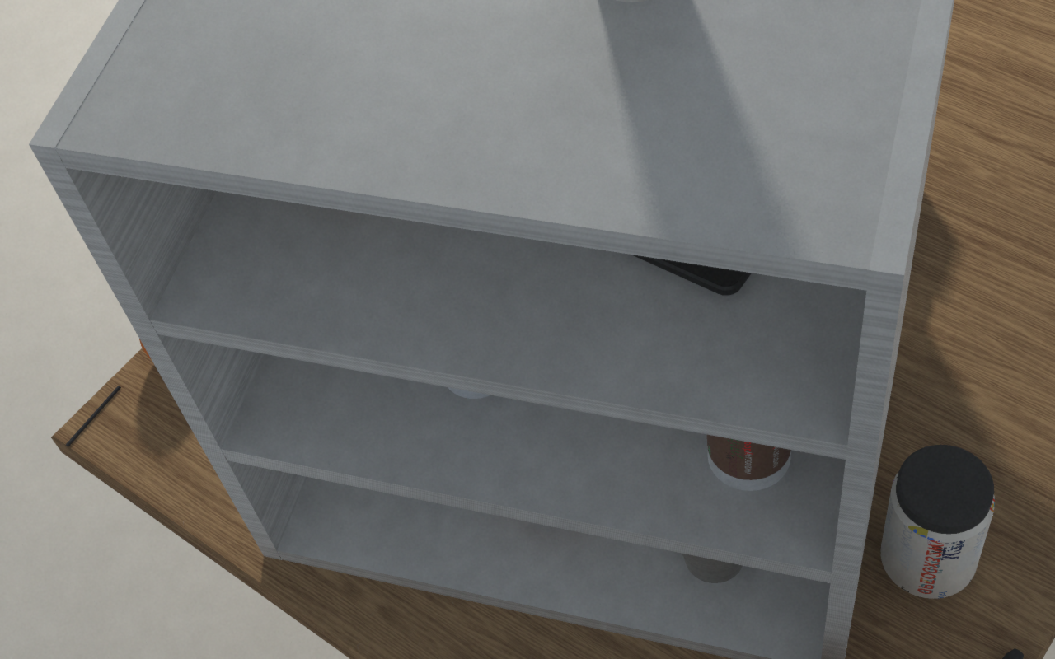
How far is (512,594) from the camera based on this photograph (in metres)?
1.147

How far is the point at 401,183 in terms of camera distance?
758 mm

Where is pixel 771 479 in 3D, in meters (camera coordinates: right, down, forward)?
(0.164, 0.101, 0.988)

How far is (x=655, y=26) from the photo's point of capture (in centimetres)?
80.4

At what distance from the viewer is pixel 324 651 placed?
198.2 centimetres

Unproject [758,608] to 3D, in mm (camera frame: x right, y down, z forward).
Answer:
(176, 213, 1117)

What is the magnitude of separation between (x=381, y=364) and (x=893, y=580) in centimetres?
46.9

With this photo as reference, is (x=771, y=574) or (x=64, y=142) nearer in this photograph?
(x=64, y=142)

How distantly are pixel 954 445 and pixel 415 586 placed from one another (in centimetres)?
45.3

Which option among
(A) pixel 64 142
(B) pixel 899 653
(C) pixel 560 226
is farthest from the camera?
(B) pixel 899 653

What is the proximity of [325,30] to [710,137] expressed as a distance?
0.771ft

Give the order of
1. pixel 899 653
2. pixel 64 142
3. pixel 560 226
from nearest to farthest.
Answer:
pixel 560 226, pixel 64 142, pixel 899 653

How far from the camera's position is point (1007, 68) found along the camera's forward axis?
1431mm

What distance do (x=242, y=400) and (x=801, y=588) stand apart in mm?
447

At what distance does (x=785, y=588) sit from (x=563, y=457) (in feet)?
0.743

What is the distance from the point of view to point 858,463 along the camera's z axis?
2.738ft

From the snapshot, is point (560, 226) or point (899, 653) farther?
point (899, 653)

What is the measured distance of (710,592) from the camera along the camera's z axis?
1.129m

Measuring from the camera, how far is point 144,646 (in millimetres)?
2017

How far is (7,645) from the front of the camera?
6.698 ft

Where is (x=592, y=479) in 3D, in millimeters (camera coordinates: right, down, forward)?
(45, 104, 1013)

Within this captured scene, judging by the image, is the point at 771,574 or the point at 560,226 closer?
the point at 560,226

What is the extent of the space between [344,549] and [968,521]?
48.6cm
